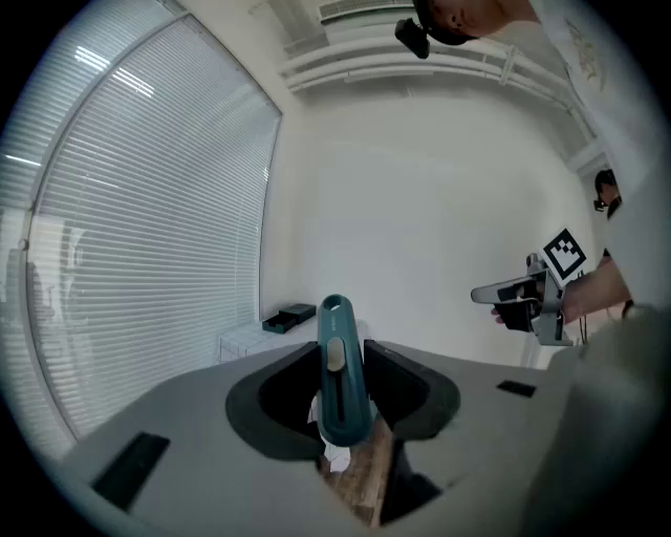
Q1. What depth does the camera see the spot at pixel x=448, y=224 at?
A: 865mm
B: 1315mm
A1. A

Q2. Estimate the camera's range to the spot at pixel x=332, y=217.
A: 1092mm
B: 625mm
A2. A

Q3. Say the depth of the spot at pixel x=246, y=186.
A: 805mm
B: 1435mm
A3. A

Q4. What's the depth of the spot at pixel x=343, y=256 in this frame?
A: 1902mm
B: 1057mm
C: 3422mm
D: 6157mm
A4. B

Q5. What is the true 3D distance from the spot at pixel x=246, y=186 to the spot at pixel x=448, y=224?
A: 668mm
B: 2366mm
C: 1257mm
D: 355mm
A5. C

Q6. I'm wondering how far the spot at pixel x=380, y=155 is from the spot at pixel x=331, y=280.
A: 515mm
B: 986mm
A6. B

